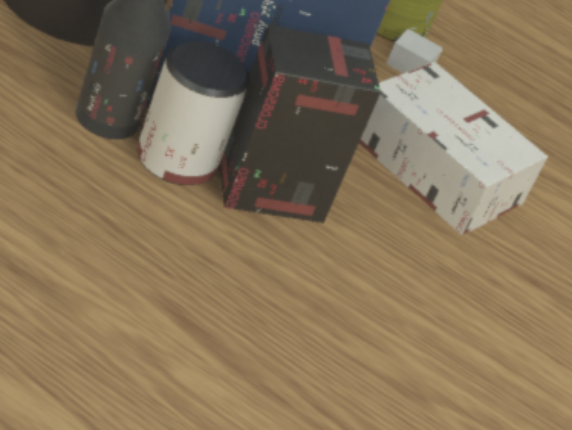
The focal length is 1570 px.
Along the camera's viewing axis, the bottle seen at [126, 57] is 1.3 m out.
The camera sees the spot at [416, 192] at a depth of 1.5 m.
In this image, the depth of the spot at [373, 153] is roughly 1.5 m.
